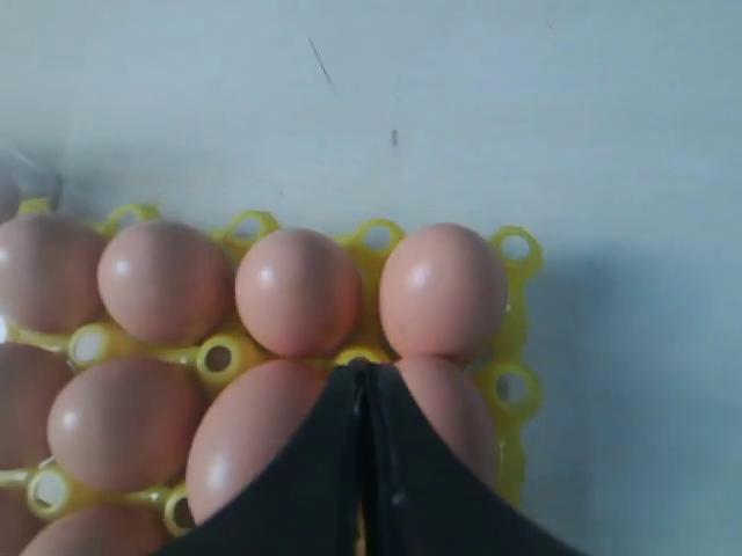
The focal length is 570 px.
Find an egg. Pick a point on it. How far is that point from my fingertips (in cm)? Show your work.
Where the fingertips would meet: pixel (366, 405), depth ≈ 12.0 cm
Egg: pixel (166, 278), depth ≈ 18.8 cm
Ahead = object depth − fingertip depth = 18.8 − 12.0 = 6.8 cm
Right of the fingertips ≈ -6.6 cm
Down from the fingertips ≈ -2.4 cm
Distance = √(ahead² + right² + down²) = √(6.8² + (-6.6)² + (-2.4)²) = 9.8 cm
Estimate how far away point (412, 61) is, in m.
0.27
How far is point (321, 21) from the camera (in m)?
0.29
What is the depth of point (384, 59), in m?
0.28
